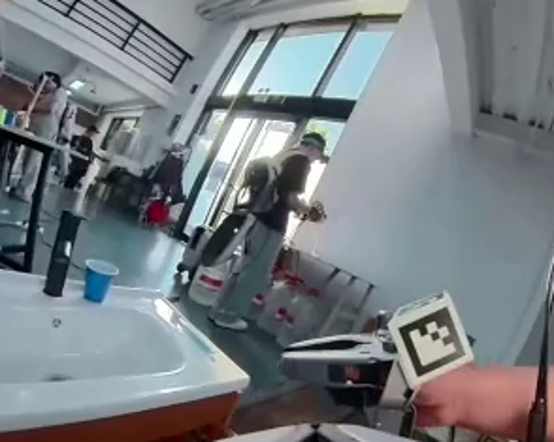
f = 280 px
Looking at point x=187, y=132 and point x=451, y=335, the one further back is point x=187, y=132.
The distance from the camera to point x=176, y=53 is 5.60 m.
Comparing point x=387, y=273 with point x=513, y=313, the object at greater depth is point x=387, y=273.
